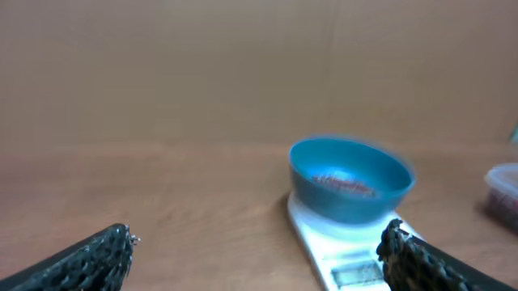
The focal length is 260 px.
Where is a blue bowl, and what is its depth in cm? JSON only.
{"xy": [342, 158], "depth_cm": 44.5}
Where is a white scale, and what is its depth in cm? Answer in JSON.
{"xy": [341, 245], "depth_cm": 33.2}
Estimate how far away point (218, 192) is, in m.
0.45
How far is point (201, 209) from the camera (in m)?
0.41
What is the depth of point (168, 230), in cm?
36.0
